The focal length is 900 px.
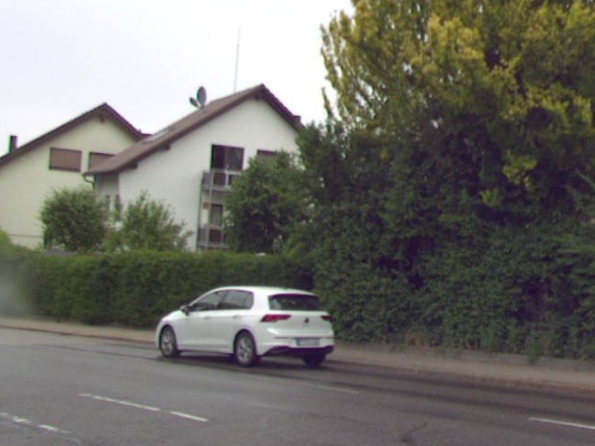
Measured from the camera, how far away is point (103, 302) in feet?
97.7

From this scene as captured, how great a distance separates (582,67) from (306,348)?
7529 millimetres

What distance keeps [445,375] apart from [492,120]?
476cm

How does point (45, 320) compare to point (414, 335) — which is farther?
point (45, 320)

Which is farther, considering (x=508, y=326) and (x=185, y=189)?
(x=185, y=189)

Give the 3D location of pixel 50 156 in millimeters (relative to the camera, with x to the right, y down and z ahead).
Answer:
(-15785, -4182, 61868)

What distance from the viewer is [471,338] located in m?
17.9

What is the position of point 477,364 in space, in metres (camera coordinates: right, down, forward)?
(3.41, 2.60, 16.74)

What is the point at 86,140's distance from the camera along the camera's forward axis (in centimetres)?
6256

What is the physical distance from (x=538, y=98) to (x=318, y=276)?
6811 millimetres

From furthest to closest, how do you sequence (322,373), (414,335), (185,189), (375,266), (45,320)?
(185,189), (45,320), (375,266), (414,335), (322,373)

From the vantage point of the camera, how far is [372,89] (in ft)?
72.5

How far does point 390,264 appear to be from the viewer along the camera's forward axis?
73.7 ft

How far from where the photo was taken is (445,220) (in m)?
18.7

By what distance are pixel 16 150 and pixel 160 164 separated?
16.1m

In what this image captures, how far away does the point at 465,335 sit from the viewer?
712 inches

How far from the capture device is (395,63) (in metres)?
18.7

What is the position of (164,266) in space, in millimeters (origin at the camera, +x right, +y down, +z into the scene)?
(-3724, 1205, 26905)

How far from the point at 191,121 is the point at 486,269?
119ft

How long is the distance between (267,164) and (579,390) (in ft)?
97.7

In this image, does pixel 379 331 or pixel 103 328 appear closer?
pixel 379 331

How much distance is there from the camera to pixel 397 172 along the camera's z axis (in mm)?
19257

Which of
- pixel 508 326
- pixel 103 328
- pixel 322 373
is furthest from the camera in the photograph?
pixel 103 328
